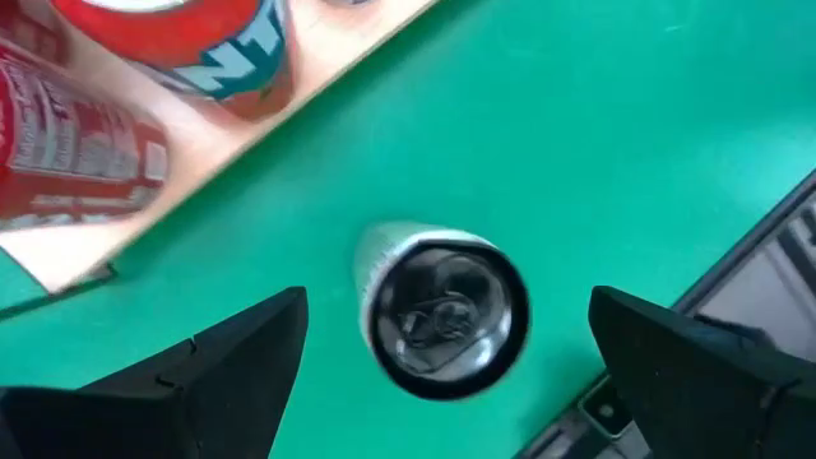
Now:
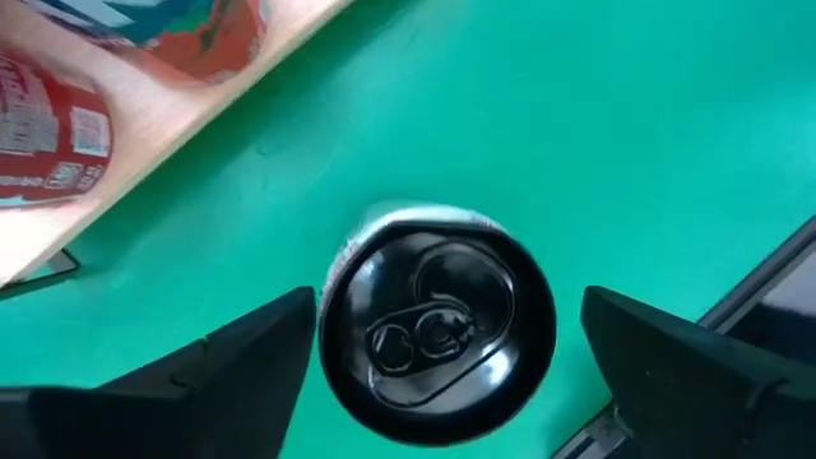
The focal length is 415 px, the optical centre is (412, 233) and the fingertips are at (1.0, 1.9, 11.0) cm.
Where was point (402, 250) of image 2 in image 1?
[425, 260]
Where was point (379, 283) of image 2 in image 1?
[409, 283]
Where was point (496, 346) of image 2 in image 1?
[485, 332]
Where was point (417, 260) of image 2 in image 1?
[435, 267]
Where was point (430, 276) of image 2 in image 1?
[444, 278]
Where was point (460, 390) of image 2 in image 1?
[458, 360]
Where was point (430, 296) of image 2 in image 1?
[445, 292]
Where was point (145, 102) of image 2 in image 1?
[194, 135]
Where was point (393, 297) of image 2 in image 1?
[419, 292]
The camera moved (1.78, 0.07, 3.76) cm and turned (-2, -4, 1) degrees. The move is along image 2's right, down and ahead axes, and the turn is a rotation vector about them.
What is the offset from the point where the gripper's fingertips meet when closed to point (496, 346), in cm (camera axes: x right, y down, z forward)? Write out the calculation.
In image 1: (485, 332)
Lens distortion: small
Corrected for the turn = (485, 332) rotated by (2, 4, -1) degrees = (516, 317)
Shift in y = 317 - 346 = -29 px
Pixels from centre = 317 - 233 = 84 px
Depth = (focal length · move down - pixels from centre · move ahead) / shift = (415 · 0.07 - 84 · 3.76) / (-29) = (29.05 - 315.84) / (-29) = -286.79 / (-29) = 9.9 cm
Right of the camera = (x - centre x) · depth / focal length = (496 - 412) · 9.9 / 415 = 2.0 cm
Down from the camera = (y - centre y) · depth / focal length = (346 - 233) · 9.9 / 415 = 2.7 cm
From the fingertips = (right, down, depth) - fingertips = (2.0, 2.7, 9.9) - (1.0, 1.9, 11.0) = (1.0, 0.8, -1.1) cm
If I closed now, would that point be between the fingertips? yes
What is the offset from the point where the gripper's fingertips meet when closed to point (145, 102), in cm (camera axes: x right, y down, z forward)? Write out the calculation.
In image 1: (194, 135)
Lens distortion: small
Corrected for the turn = (194, 135) rotated by (2, 4, -1) degrees = (226, 127)
Shift in x = 226 - 145 = 81 px
Pixels from centre = 226 - 412 = -186 px
Depth = (focal length · move right - pixels from centre · move ahead) / shift = (415 · 1.78 - (-186) · 3.76) / 81 = (738.7 - (-699.36)) / 81 = 1438.06 / 81 = 17.8 cm
Right of the camera ≈ -11.6 cm
Down from the camera ≈ -5.7 cm
From the fingertips = (right, down, depth) - fingertips = (-11.6, -5.7, 17.8) - (1.0, 1.9, 11.0) = (-12.6, -7.6, 6.8) cm
If I closed now, would that point be between the fingertips? no
